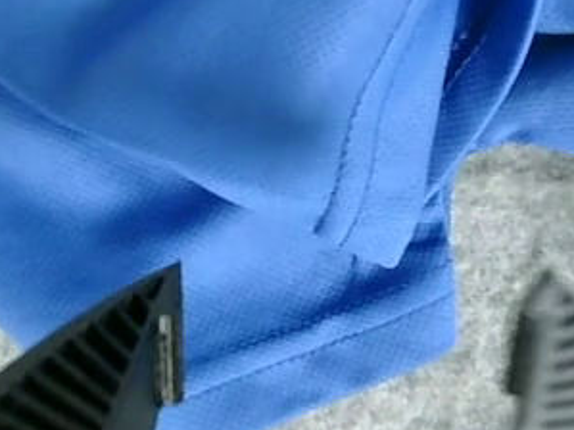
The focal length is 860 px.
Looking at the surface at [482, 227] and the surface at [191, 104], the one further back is the surface at [482, 227].
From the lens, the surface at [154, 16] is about 16.8cm away.
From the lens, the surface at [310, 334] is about 19.0cm away.
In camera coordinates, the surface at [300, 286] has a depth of 19.1cm.
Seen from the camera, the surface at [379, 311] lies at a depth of 19.1cm.
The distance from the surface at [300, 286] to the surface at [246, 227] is 1.8cm.
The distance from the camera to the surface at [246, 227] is 18.5cm.
